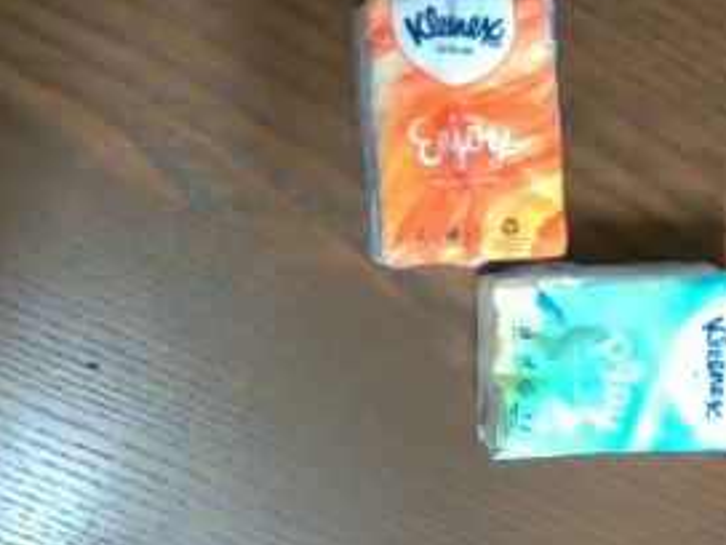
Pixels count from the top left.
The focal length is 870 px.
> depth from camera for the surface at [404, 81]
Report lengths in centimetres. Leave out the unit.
22.8
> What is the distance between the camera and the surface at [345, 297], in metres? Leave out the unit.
0.262
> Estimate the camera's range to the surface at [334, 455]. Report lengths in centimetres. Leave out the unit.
26.7
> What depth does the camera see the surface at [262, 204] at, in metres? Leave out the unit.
0.256
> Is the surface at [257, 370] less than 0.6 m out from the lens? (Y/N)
Y
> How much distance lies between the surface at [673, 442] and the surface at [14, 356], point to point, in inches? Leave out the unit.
7.5
